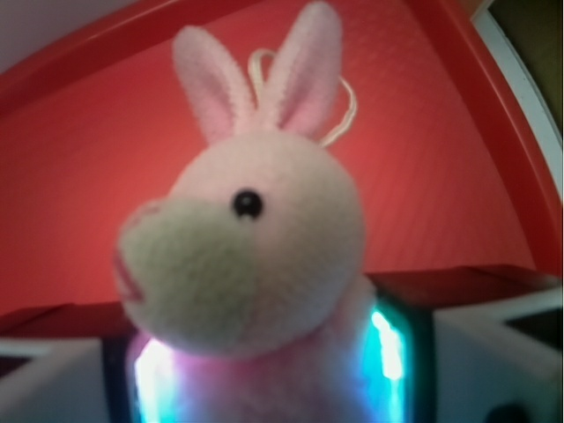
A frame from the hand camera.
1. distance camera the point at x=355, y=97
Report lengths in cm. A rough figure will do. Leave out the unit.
15
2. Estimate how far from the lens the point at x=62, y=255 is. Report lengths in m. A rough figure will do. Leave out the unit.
0.15
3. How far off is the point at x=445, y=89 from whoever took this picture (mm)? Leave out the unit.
152
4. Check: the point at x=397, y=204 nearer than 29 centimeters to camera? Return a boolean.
true
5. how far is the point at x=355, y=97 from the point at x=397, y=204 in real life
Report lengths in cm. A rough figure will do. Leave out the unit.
6
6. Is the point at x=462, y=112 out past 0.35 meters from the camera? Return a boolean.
false
